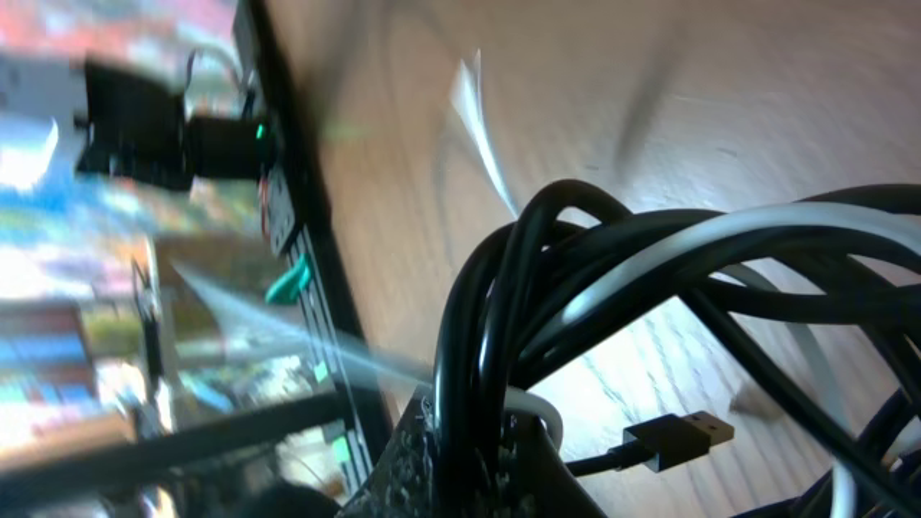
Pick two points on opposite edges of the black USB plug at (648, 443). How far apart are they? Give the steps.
Real size ≈ 1.5 cm
Edges: (642, 423), (658, 471)
Apparent size = sqrt((658 - 642)^2 + (471 - 423)^2) = 51 px
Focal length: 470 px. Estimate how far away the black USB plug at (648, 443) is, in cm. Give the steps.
Depth = focal length * real size / apparent size = 470 * 1.5 / 51 = 13.8 cm
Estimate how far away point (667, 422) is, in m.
0.14
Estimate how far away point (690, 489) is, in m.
0.17
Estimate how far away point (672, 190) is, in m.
0.17
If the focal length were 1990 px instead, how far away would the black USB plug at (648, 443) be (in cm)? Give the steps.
Depth = focal length * real size / apparent size = 1990 * 1.5 / 51 = 58.5 cm
